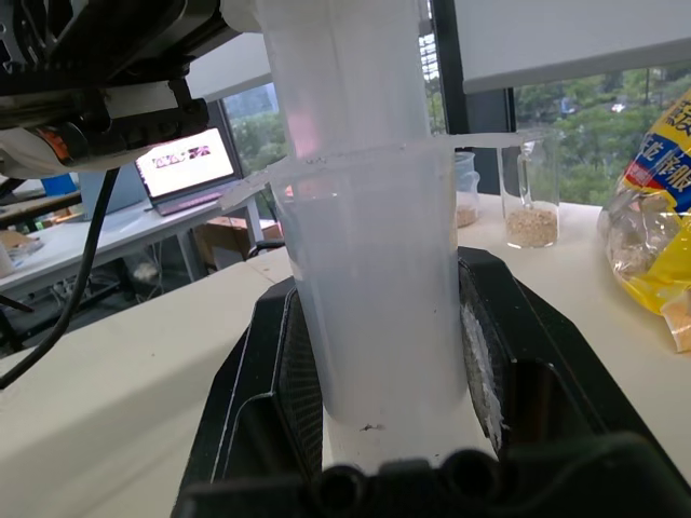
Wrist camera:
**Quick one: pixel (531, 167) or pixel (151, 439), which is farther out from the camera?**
Pixel (531, 167)

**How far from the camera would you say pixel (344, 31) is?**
~0.068 m

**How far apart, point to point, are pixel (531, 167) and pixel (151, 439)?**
~0.433 m

